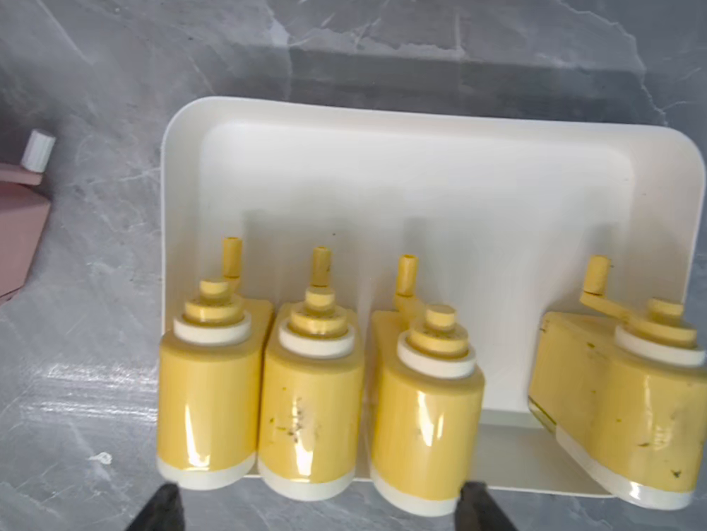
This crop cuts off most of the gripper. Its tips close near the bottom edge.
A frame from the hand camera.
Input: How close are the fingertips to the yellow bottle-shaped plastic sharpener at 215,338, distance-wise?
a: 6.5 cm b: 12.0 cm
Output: b: 12.0 cm
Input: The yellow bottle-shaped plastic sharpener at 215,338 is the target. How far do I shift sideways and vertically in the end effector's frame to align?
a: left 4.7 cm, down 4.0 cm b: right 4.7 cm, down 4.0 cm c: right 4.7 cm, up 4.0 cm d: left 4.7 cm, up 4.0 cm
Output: a: left 4.7 cm, down 4.0 cm
